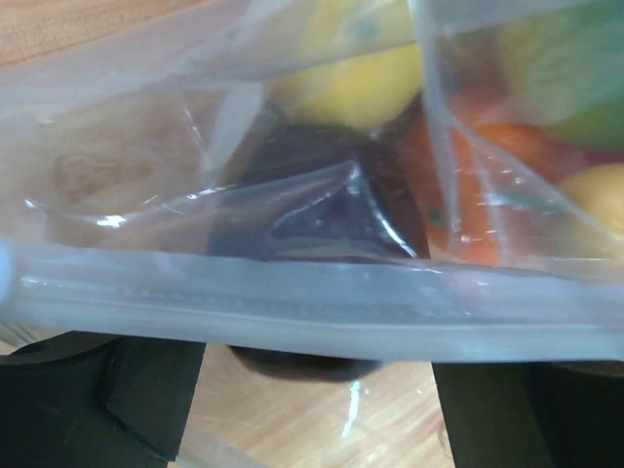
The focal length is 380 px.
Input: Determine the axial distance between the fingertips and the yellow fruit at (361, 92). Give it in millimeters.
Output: 78 mm
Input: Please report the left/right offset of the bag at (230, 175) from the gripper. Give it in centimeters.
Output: 3.6 cm left
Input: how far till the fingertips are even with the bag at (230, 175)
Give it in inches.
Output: 1.5 in
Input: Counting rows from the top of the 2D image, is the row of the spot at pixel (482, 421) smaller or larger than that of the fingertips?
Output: larger
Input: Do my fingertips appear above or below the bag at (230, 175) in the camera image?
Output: below
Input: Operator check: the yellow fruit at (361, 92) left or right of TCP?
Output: right
